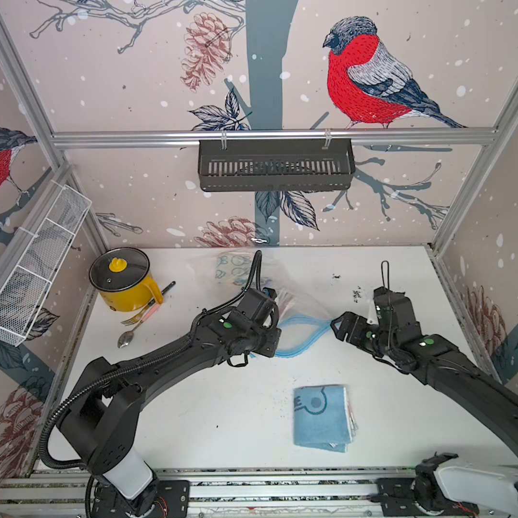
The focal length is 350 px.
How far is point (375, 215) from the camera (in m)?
1.180
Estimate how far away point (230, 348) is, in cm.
61.6
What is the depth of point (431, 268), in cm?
119.9
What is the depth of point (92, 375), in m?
0.462
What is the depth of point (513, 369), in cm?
90.4
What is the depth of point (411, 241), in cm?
126.4
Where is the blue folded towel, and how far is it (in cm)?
(325, 418), 84.1 cm
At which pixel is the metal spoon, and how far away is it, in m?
(125, 338), 1.009 m
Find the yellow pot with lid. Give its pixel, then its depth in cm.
(123, 280), 98.3 cm
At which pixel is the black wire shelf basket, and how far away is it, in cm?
(226, 165), 95.6 cm
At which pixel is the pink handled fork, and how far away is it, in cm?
(129, 330), 101.3 cm
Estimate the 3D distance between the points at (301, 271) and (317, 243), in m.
0.158
